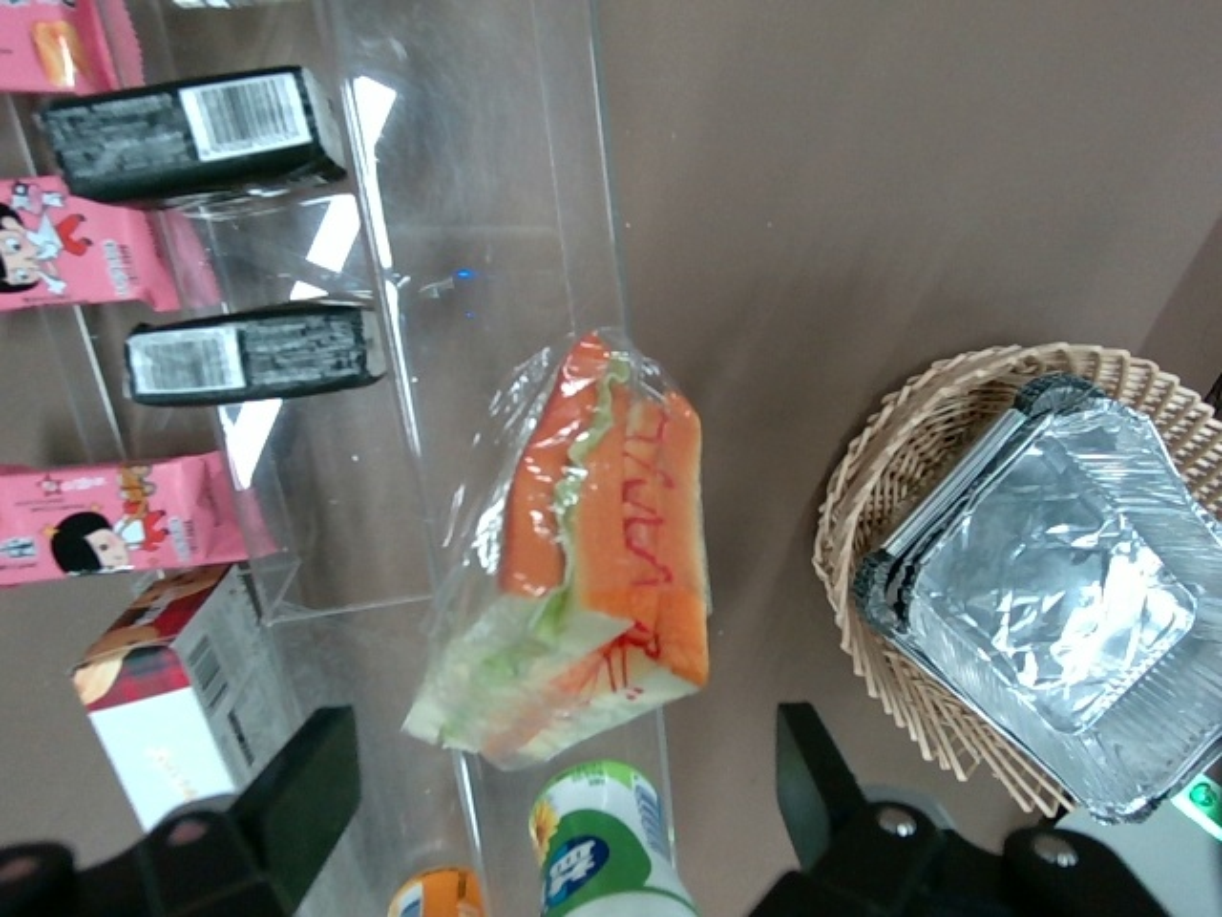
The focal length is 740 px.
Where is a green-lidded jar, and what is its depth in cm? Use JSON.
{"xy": [600, 839], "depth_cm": 24.4}
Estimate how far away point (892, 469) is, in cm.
42.0
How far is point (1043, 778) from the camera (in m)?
0.427
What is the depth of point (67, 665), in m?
0.395
